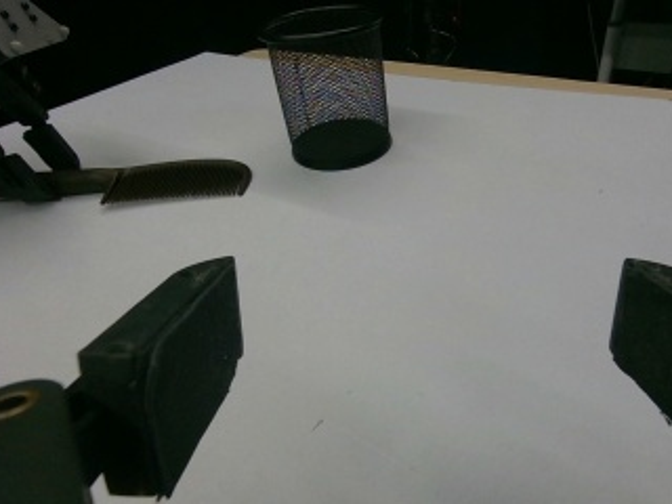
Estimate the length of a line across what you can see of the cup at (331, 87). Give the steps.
Real size ≈ 7.5 cm
Endpoints: (278, 92), (382, 84)
Size in pixels = √((382 - 278)² + (92 - 84)²) = 104 px
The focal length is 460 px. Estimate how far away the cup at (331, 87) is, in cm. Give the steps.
Distance = focal length · real size / size in pixels = 460 · 7.5 / 104 = 33.2 cm
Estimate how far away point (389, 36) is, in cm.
170.5
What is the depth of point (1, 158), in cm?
33.0
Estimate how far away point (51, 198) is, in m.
0.351
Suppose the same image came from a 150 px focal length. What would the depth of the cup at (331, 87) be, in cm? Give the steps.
Distance = focal length · real size / size in pixels = 150 · 7.5 / 104 = 10.8 cm
